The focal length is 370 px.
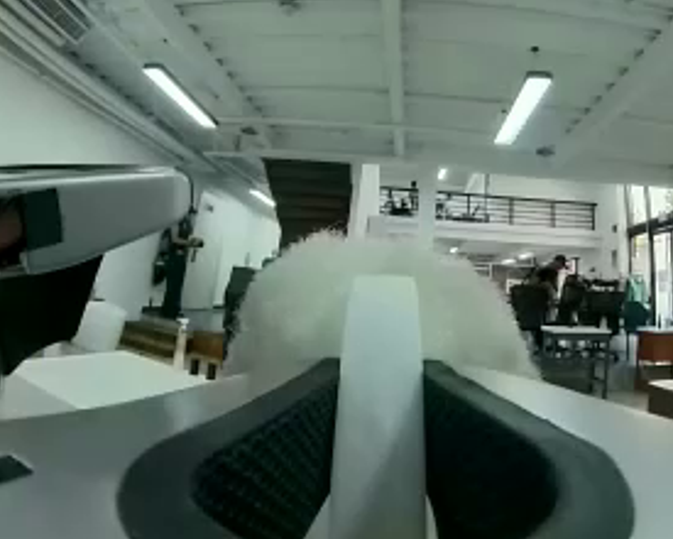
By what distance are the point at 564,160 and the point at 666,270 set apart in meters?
3.459

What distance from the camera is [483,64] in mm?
2494

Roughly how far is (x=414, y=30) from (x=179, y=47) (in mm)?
1898

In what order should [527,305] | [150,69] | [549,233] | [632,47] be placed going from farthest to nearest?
[549,233] → [527,305] → [150,69] → [632,47]

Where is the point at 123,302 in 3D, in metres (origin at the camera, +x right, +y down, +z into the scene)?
(-2.828, 0.529, 4.784)

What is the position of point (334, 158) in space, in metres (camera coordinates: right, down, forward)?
(-0.048, -1.395, 4.537)

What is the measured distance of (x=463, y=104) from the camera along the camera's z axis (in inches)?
126.69

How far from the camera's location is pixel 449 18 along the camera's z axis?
202.2cm

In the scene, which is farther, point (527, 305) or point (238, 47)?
point (527, 305)

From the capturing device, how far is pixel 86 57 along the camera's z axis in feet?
10.299

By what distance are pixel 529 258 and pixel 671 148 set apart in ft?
9.967

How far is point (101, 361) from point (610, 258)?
22.278ft

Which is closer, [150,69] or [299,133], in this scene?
[150,69]

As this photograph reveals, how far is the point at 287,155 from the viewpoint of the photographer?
15.240ft

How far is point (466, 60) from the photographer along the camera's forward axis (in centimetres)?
247.3

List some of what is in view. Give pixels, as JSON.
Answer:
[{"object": "white handle", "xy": [380, 452]}]

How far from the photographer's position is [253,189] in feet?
19.634

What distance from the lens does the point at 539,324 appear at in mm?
4379
